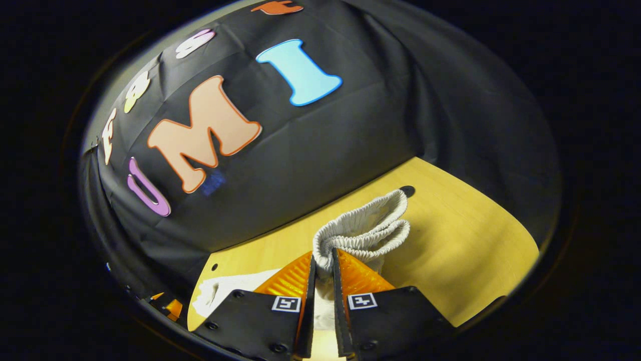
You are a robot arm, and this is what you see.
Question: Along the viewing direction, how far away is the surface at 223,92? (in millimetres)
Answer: The depth is 355 millimetres.

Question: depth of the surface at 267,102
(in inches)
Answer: 15.9 inches.

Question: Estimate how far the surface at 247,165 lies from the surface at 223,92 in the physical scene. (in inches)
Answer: Just about 11.6 inches.

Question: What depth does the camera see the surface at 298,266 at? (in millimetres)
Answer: That's 108 millimetres.

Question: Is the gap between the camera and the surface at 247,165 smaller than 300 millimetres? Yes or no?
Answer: No

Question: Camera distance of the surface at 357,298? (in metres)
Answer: I'd say 0.059 metres.

